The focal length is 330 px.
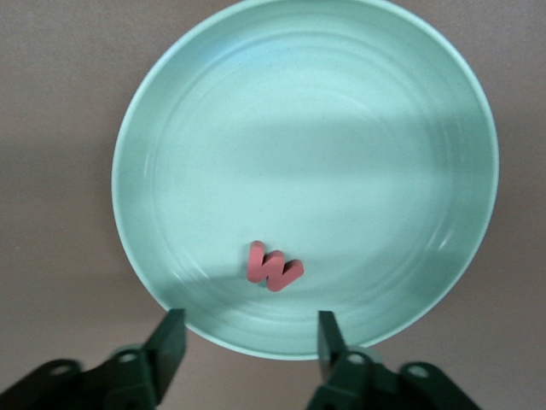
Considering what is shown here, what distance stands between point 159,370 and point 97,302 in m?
0.117

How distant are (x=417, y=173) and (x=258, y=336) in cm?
13.7

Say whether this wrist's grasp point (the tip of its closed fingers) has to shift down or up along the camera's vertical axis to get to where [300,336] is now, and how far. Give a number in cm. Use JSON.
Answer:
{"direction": "down", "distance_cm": 2.4}

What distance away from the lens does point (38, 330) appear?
216 mm

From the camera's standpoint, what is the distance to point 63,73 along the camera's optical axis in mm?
166

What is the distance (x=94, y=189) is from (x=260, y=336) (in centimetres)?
13.3

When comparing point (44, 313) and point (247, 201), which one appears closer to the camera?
point (247, 201)

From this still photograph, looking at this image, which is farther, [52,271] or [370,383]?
[52,271]

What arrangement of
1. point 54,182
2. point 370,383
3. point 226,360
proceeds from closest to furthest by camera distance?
point 370,383
point 54,182
point 226,360

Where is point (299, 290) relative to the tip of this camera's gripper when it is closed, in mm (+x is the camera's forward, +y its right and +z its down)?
(48, 26, -6)

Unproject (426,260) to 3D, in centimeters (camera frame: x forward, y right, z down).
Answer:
(20.0, 9.2, 3.3)

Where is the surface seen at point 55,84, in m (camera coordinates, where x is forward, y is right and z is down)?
(0.168, -0.113, -0.063)

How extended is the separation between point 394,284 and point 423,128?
9.7cm

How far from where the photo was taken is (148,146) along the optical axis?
166mm

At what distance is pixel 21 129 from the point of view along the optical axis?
0.174m

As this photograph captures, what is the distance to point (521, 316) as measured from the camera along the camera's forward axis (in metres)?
0.235

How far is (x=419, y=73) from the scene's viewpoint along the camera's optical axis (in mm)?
161

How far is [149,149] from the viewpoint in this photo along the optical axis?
167mm

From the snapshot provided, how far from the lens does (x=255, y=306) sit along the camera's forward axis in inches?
8.26

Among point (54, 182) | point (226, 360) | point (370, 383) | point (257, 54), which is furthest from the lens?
point (226, 360)

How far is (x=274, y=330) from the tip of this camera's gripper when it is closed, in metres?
0.051

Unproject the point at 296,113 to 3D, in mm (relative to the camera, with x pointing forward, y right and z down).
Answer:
(175, 11, -49)

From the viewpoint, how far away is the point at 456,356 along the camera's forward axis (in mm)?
244

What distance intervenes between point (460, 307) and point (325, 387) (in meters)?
0.179

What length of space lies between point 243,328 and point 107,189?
11.6 centimetres

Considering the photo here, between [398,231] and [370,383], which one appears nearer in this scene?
[370,383]

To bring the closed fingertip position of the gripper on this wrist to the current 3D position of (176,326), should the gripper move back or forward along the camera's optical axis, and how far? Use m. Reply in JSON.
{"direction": "back", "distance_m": 0.021}
